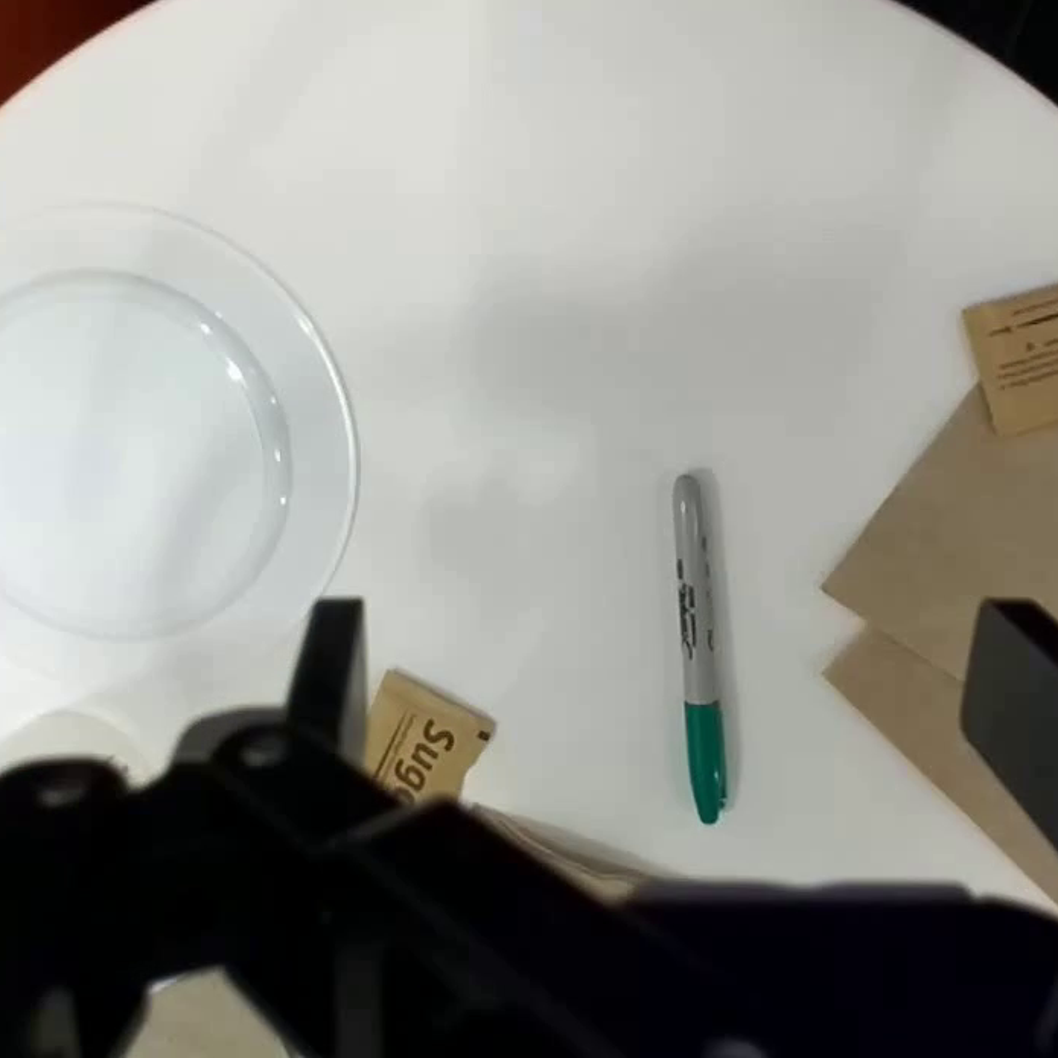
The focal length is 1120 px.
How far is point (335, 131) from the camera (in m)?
0.40
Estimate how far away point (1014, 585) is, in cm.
41.0
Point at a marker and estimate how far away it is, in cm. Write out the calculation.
Location: (691, 522)
Endpoints: (686, 474), (711, 823)
Size in the image = √((711 - 686)² + (823 - 474)²) = 350 px
Physical size ≈ 13.9 cm
Distance from the camera = focal length × physical size / size in the image = 1120 × 13.9 / 350 = 44.5 cm
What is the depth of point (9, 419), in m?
0.43
